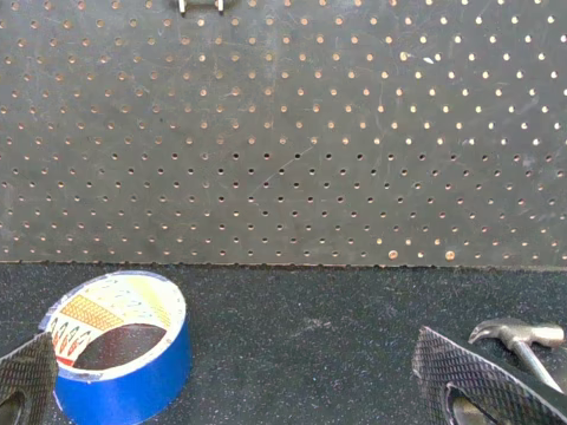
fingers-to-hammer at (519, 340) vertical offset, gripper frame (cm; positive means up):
-13
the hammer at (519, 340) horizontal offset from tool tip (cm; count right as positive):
+20
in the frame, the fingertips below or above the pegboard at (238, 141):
below
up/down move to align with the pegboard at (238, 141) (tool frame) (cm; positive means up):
-2
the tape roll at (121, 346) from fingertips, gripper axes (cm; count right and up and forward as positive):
(-9, -15, +13)
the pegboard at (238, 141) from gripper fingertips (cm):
24
